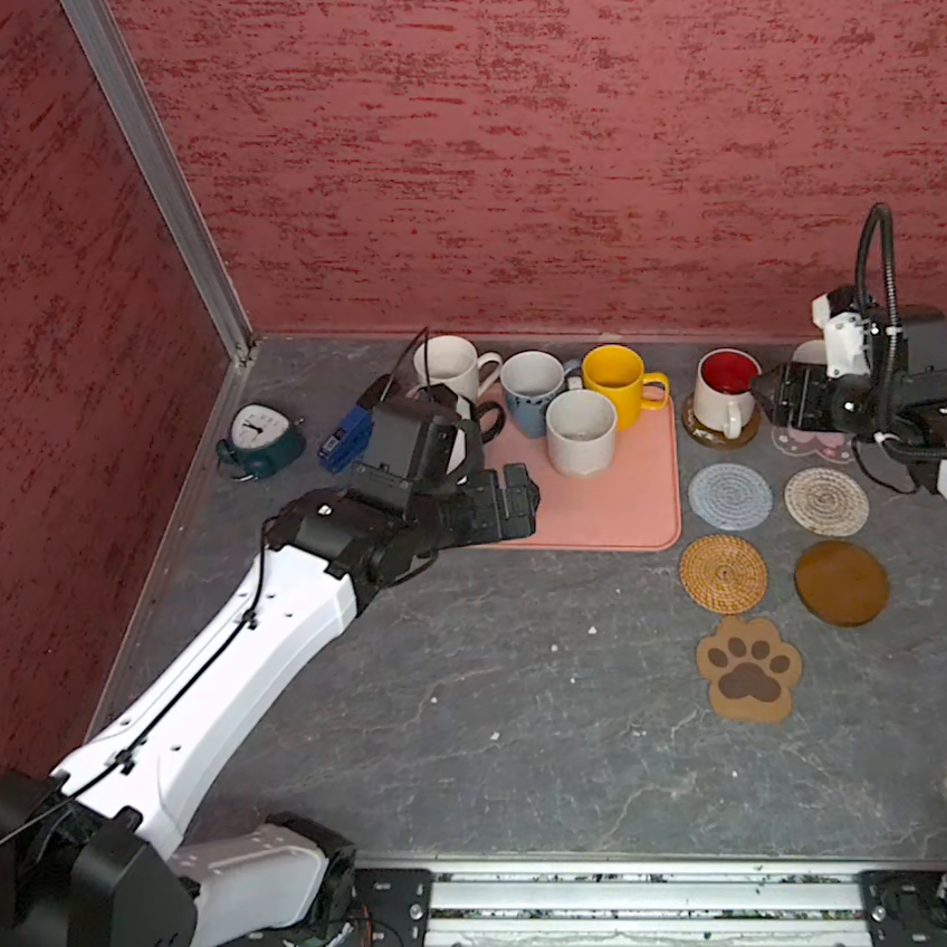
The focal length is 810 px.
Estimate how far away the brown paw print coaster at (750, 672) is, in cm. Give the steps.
Real span ≈ 12.1 cm
Edge pixels: (697, 672), (804, 672)
Span in pixels = 804 − 697 = 107 px
Distance = focal length × real span / span in pixels = 810 × 12.1 / 107 = 91.6 cm
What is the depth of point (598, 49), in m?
0.908
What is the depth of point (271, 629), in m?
0.492
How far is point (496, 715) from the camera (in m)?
0.884
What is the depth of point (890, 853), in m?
0.800
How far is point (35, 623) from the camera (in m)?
0.828
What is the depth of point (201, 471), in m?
1.151
